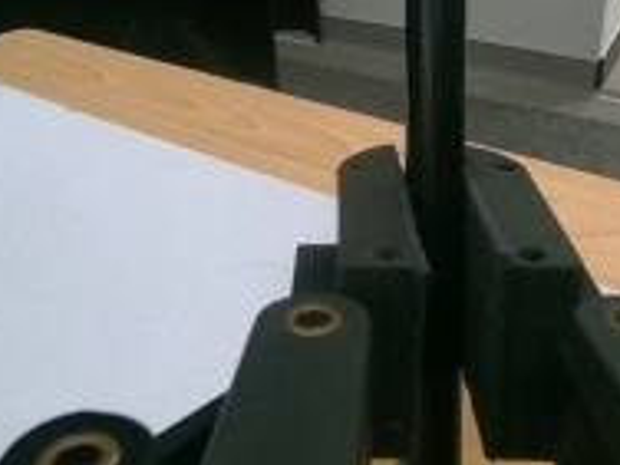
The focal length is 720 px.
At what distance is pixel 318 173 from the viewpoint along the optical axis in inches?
15.41

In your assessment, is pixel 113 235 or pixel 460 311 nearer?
pixel 460 311

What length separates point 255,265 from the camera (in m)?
0.310

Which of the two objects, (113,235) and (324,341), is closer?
(324,341)

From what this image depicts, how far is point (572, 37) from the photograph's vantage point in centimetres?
155.8

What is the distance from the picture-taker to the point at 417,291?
7.8 cm

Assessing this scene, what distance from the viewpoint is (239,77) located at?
4.801ft

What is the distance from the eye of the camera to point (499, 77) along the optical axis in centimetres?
168.7

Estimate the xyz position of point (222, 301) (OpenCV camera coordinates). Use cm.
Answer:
(-3.5, 2.7, 29.6)

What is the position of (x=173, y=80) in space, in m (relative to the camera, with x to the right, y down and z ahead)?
(-0.094, -0.105, 0.497)

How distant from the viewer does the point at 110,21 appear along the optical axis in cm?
125.2

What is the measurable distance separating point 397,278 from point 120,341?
0.741ft

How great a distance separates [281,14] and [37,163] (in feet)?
5.317

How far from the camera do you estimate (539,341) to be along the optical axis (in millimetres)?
77

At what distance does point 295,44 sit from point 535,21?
2.149 feet

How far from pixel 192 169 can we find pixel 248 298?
0.333 ft

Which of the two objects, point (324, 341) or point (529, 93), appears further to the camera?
point (529, 93)
